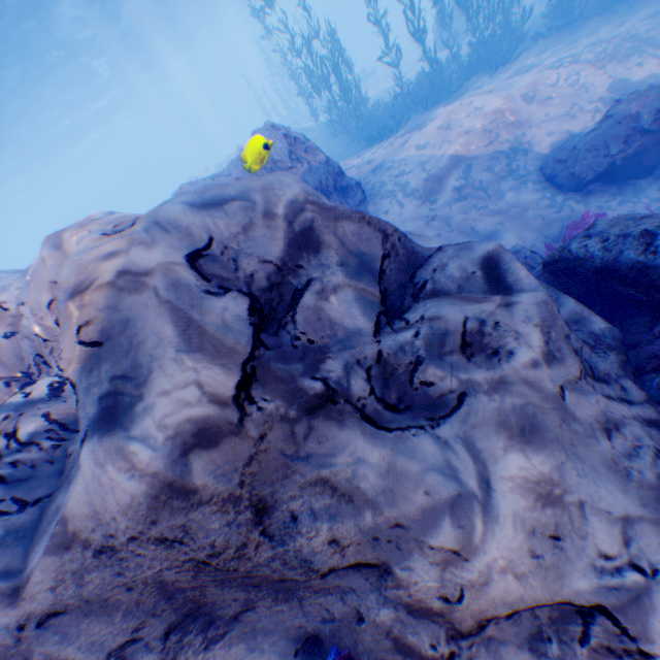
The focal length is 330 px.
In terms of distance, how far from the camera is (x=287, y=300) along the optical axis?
265 cm

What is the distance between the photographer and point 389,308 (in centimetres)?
306

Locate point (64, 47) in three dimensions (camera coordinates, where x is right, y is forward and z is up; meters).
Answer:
(-17.09, 21.23, 18.15)

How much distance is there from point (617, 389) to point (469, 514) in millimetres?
1860

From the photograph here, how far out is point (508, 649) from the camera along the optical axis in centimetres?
206

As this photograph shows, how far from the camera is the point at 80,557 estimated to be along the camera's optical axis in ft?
6.55

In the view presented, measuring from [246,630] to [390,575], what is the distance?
1306mm

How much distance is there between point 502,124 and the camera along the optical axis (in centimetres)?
891

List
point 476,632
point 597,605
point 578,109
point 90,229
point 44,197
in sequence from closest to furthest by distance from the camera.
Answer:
point 597,605
point 476,632
point 90,229
point 578,109
point 44,197

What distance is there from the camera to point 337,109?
16453 millimetres

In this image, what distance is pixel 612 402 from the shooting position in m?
2.52

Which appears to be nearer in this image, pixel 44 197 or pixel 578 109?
pixel 578 109

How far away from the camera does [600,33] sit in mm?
10469

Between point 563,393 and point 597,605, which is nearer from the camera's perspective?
point 597,605

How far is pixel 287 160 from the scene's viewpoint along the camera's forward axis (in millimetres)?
8531

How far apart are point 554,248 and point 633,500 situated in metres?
6.21

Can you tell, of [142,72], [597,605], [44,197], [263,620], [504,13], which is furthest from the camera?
[44,197]

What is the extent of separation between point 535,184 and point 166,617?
32.8ft

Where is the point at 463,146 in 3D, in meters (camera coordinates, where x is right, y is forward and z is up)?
(3.63, 8.96, 4.97)

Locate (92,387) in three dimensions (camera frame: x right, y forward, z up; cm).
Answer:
(-153, 212, -37)

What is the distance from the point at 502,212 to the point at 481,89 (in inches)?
337

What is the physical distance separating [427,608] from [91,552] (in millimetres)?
2094

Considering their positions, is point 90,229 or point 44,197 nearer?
point 90,229
